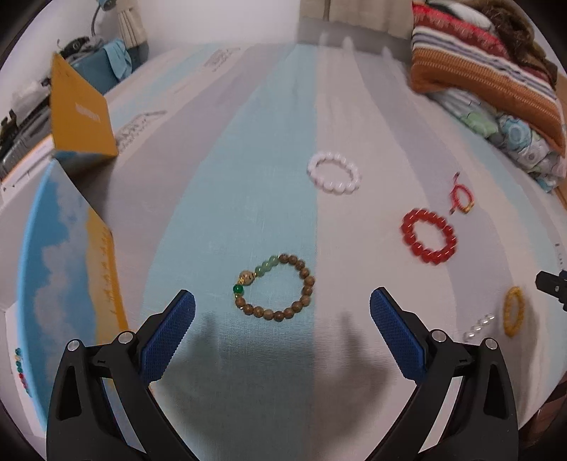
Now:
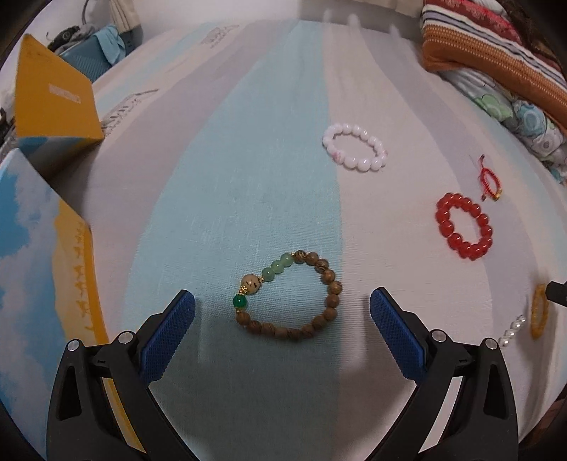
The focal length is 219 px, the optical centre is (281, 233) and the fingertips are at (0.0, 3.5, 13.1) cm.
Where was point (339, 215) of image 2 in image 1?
[316, 229]
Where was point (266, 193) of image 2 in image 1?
[260, 210]
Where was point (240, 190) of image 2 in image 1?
[239, 208]
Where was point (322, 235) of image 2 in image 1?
[302, 244]
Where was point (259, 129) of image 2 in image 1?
[256, 156]
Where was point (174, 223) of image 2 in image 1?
[185, 234]
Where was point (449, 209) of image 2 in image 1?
[413, 222]
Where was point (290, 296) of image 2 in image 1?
[275, 287]
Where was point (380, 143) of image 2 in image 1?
[356, 168]
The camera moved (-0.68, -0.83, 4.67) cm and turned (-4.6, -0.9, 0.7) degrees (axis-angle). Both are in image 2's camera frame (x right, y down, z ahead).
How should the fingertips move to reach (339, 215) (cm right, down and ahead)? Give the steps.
Same point in image 1: (316, 229)
Lens distortion: too large to triangulate
Estimated depth: about 15.8 cm
Right of the camera = (x - centre x) * depth / focal length = (339 - 281) * 15.8 / 219 = 4.2 cm
Down from the camera = (y - centre y) * depth / focal length = (215 - 233) * 15.8 / 219 = -1.3 cm
Offset = (right, down, depth) - fingertips = (4.2, -1.3, 15.8) - (0.0, 3.5, 13.1) = (4.2, -4.8, 2.7) cm
If I closed now, would that point be between the fingertips? no
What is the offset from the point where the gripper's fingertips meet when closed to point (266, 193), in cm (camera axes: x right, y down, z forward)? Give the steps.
Same point in image 1: (260, 210)
Lens distortion: small
Without the rotation = (260, 210) rotated by (4.6, 0.9, -0.7) degrees = (263, 192)
Disparity in x = 263 - 266 = -3 px, too small to triangulate
Estimated depth: about 16.8 cm
Right of the camera = (x - centre x) * depth / focal length = (266 - 281) * 16.8 / 219 = -1.2 cm
Down from the camera = (y - centre y) * depth / focal length = (193 - 233) * 16.8 / 219 = -3.1 cm
Offset = (right, down, depth) - fingertips = (-1.2, -3.1, 16.8) - (0.0, 3.5, 13.1) = (-1.2, -6.6, 3.7) cm
If I closed now, would that point be between the fingertips? no
